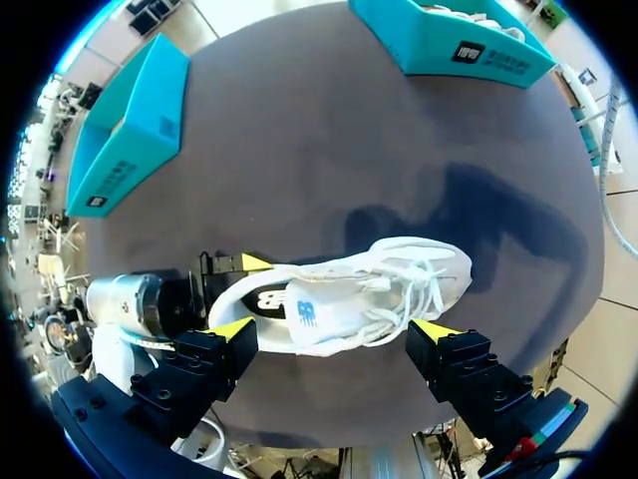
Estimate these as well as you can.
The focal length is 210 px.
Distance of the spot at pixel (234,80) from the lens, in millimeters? 263
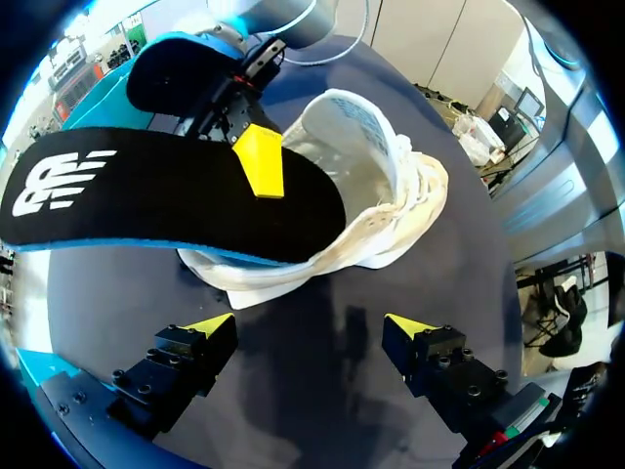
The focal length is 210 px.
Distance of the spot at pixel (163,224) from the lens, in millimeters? 65
